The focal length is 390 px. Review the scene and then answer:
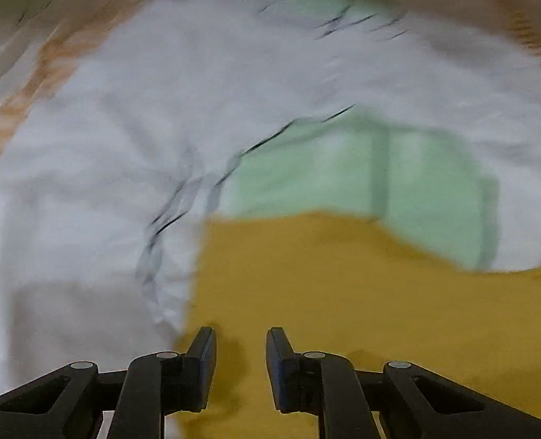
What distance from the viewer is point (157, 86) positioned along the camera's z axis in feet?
1.37

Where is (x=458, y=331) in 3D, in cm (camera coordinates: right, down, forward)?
(12.0, 6.8, 21.9)

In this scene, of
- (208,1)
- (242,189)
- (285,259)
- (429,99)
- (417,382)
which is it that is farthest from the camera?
(208,1)

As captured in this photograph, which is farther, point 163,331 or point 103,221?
point 103,221

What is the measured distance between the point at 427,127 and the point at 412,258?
6.61 inches

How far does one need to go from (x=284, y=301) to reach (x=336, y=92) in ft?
0.87

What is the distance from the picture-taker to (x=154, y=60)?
1.500ft

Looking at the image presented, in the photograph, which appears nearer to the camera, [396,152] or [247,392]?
[247,392]

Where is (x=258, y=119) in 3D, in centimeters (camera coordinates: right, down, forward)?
(-1.1, -9.8, 37.1)

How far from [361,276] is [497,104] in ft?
1.06

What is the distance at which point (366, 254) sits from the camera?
0.27 meters

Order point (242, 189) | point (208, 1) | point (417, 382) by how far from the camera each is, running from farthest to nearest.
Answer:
1. point (208, 1)
2. point (242, 189)
3. point (417, 382)

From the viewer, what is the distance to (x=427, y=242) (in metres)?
0.28

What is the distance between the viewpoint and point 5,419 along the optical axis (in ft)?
0.19

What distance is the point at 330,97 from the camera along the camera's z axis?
403 mm

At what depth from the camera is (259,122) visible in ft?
1.21

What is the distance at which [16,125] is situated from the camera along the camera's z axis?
372 mm

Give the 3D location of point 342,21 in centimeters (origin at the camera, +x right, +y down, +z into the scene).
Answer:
(11.6, -31.2, 54.8)

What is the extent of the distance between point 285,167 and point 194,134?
0.10 meters

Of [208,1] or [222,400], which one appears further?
[208,1]

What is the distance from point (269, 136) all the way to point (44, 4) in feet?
1.81

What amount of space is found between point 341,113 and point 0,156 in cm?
36.0

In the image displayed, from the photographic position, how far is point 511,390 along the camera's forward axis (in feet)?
0.61
